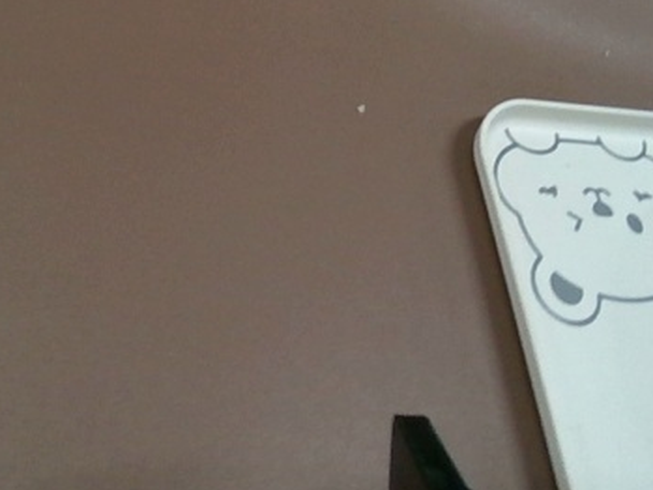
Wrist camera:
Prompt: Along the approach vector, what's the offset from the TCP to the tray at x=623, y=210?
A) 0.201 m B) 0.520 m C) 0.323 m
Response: A

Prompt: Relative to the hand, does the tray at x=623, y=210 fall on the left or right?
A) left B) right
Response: B

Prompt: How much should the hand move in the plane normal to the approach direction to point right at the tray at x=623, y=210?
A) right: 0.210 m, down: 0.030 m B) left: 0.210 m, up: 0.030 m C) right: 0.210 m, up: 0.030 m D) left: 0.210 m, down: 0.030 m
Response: C

